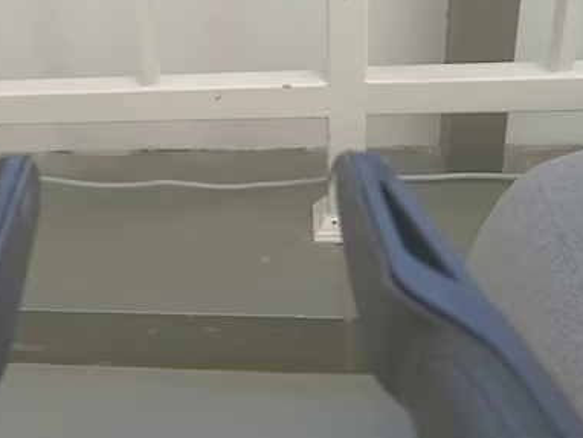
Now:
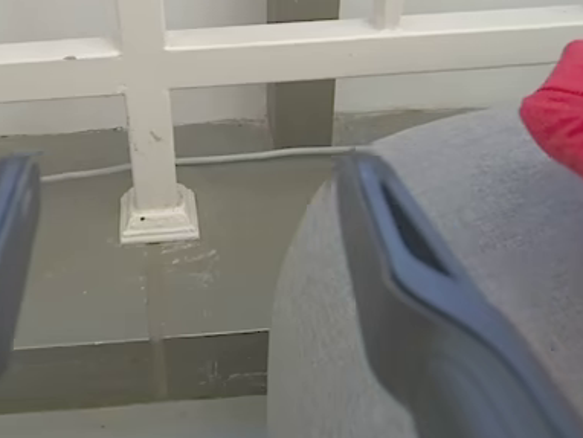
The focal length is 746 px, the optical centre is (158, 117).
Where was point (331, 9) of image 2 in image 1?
[509, 53]
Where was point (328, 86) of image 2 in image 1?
[502, 118]
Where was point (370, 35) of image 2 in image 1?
[543, 76]
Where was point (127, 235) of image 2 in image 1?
[319, 235]
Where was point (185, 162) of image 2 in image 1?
hidden
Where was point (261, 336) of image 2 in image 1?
hidden
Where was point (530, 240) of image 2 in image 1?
out of view
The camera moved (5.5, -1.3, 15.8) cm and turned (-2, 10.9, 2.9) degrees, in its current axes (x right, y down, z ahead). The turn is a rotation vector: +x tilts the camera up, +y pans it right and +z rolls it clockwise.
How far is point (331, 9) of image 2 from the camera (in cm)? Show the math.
Match in image 1: (509, 53)
Lens distortion: small
Corrected for the turn = (509, 53) rotated by (2, -10.9, -2.9) degrees = (345, 19)
Parallax in x = 345 - 331 = 14 px
Pixels from centre = 345 - 158 = 187 px
Depth = (focal length * move right - pixels from centre * move ahead) / parallax = (746 * 5.5 - 187 * 15.8) / 14 = (4103 - 2954.6) / 14 = 1148.4 / 14 = 82.0 cm
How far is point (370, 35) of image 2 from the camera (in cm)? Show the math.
Match in image 1: (543, 76)
Lens distortion: small
Corrected for the turn = (543, 76) rotated by (2, -10.9, -2.9) degrees = (375, 39)
Parallax in x = 375 - 370 = 5 px, too small to triangulate
Estimated depth: about 61.4 cm
